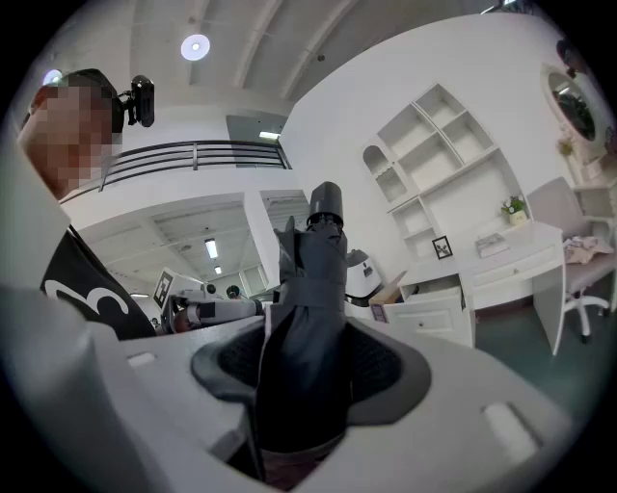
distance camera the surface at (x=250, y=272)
approximately 228.5in

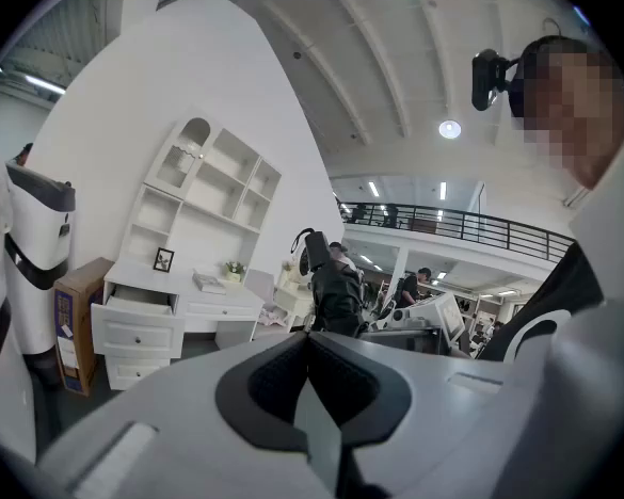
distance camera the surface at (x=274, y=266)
approximately 77.7in

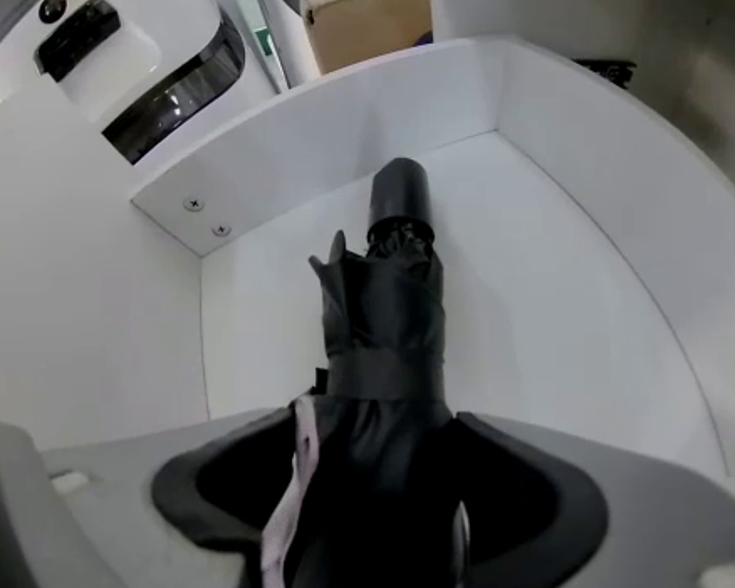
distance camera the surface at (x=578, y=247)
approximately 5.6in

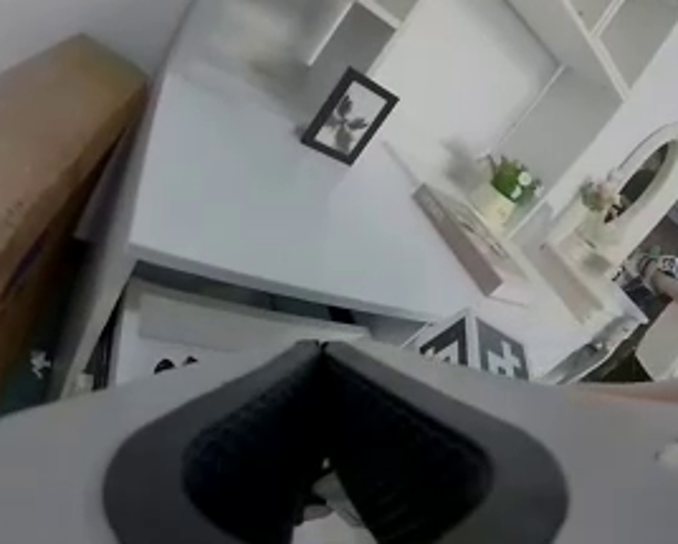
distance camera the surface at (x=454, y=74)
approximately 35.4in

